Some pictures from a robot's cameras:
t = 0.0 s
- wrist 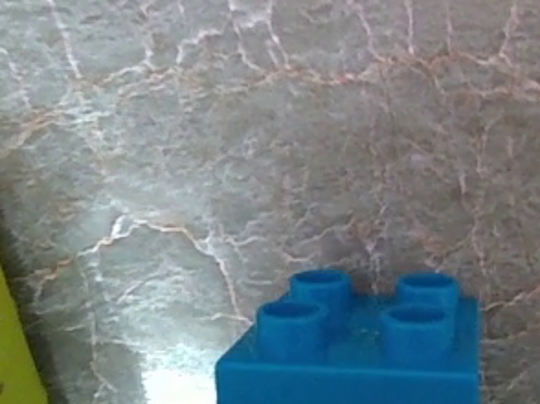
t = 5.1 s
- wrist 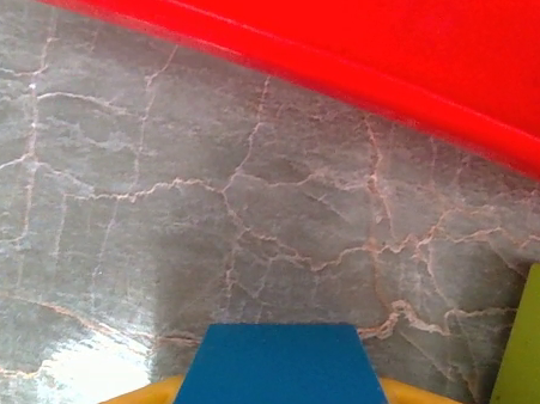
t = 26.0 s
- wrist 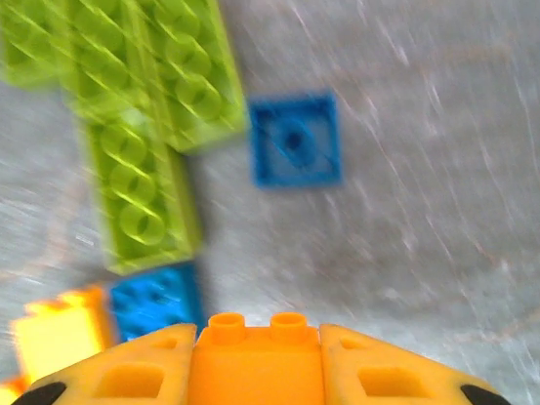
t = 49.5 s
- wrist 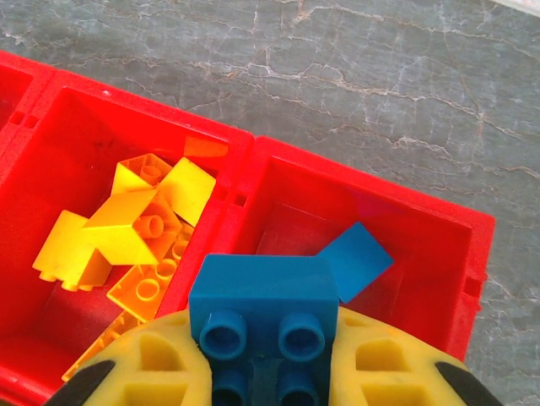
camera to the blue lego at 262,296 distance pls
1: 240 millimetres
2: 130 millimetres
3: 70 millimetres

3: 70 millimetres

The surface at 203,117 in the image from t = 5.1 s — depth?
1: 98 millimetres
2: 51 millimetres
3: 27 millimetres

1: 98 millimetres

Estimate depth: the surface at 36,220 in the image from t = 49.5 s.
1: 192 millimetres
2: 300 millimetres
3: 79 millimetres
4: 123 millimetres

1: 192 millimetres

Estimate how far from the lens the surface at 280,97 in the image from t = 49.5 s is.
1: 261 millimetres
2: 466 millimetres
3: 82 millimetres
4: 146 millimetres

1: 261 millimetres

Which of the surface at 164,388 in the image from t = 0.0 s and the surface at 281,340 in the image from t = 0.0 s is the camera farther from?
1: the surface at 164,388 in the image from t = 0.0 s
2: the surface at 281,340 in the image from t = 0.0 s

1: the surface at 164,388 in the image from t = 0.0 s

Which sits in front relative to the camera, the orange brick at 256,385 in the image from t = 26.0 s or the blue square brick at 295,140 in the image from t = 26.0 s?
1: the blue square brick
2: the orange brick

2: the orange brick

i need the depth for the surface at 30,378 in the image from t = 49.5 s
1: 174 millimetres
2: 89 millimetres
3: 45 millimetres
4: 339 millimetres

1: 174 millimetres

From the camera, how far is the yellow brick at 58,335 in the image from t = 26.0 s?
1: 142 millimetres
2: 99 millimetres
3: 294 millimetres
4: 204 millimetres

1: 142 millimetres

